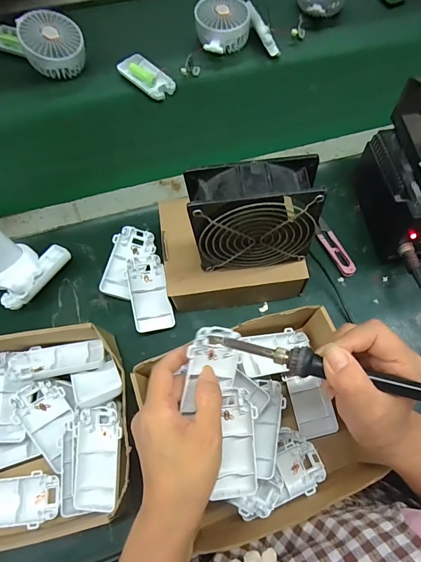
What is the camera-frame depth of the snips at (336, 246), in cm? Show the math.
Edges: (318, 220), (354, 274)
Physical span parallel to the image plane ≈ 8.7 cm
Span in pixels = √((354 - 318)² + (274 - 220)²) = 65 px
Focal length ≈ 340 px
Depth = focal length × physical span / span in pixels = 340 × 8.7 / 65 = 45.5 cm
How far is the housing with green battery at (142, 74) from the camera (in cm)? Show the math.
Edges: (125, 59), (171, 95)
Physical span parallel to the image plane ≈ 9.3 cm
Span in pixels = √((171 - 125)² + (95 - 59)²) = 58 px
Depth = focal length × physical span / span in pixels = 340 × 9.3 / 58 = 54.5 cm
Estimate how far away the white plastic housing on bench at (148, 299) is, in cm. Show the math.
Edges: (142, 256), (156, 331)
Physical span parallel to the image plane ≈ 9.5 cm
Span in pixels = √((156 - 142)² + (331 - 256)²) = 76 px
Depth = focal length × physical span / span in pixels = 340 × 9.5 / 76 = 42.5 cm
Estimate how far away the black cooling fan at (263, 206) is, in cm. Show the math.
Edges: (187, 211), (325, 198)
Physical span parallel to the image plane ≈ 13.9 cm
Span in pixels = √((325 - 187)² + (211 - 198)²) = 139 px
Depth = focal length × physical span / span in pixels = 340 × 13.9 / 139 = 34.0 cm
